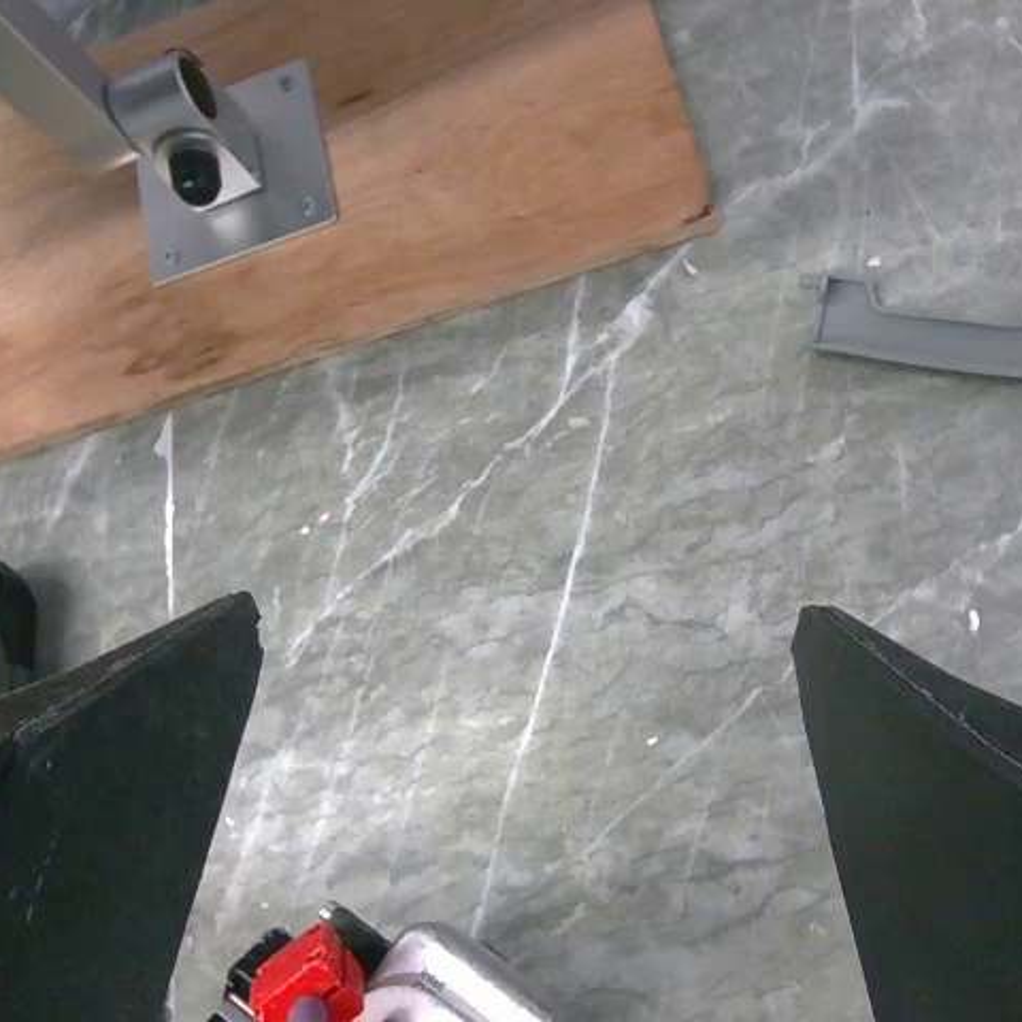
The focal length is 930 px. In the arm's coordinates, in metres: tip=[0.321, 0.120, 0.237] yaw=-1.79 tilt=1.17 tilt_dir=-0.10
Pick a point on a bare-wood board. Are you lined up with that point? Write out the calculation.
Bare-wood board: at (512, 150)
Spot straight below the gripper: (692, 715)
Error right in the image ≈ -0.072 m
Error up in the image ≈ 0.257 m
Image right, in the arm's axes = (cos(yaw), sin(yaw)) = (cos(-1.79), sin(-1.79)) = (-0.217, -0.976)
Image up, in the arm's axes = (-sin(yaw), cos(yaw)) = (0.976, -0.217)
Move = error right · image right + error up · image up = -0.072 · (-0.217, -0.976) + 0.257 · (0.976, -0.217) = (0.266, 0.015) m
Target = tip + move = (0.321, 0.120) + (0.266, 0.015) = (0.587, 0.135) m
Distance to move = √(0.266² + 0.015²) = 0.266 m
Lined up (within 0.02 m)? 0.266 ≥ 0.02, so no
